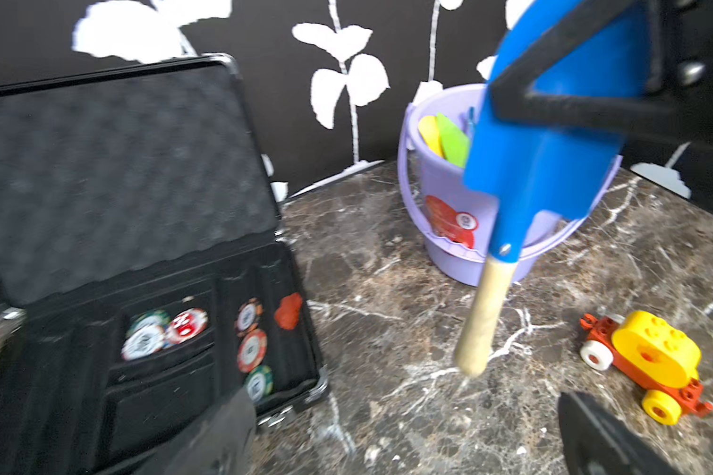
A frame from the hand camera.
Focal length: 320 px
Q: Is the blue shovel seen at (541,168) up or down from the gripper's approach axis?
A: up
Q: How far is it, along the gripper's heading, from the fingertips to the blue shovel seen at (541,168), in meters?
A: 0.073
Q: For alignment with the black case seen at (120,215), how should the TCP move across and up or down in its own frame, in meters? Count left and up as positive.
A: [0.315, -0.063]
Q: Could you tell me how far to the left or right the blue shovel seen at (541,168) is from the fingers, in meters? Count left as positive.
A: -0.061
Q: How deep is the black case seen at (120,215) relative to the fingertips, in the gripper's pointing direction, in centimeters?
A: 25.9
